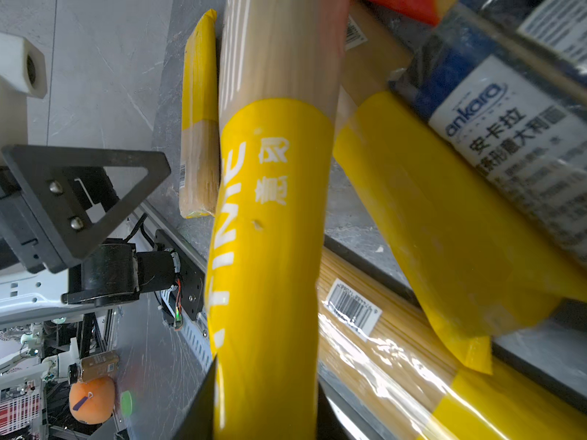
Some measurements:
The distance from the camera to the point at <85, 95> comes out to 478 millimeters.
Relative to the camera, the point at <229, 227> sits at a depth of 60 millimeters.
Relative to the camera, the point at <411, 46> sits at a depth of 195 millimeters.
